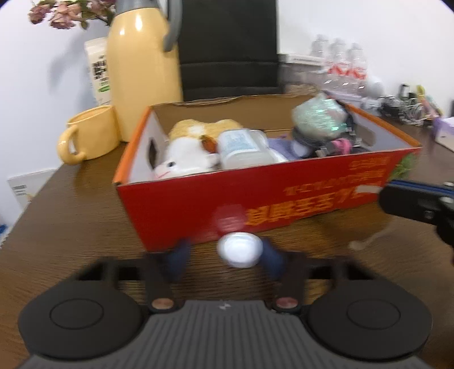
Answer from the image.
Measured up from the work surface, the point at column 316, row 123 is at 2.7 inches.
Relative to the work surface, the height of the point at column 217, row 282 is 0.0 inches.
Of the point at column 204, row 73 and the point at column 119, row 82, the point at column 119, row 82 is higher.
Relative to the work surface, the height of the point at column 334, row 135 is 2.3 inches.
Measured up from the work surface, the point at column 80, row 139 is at 1.7 inches.
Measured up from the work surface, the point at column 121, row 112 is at 2.4 inches.
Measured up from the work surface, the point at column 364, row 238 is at 0.0 inches.
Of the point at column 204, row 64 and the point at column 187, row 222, the point at column 204, row 64 is higher.
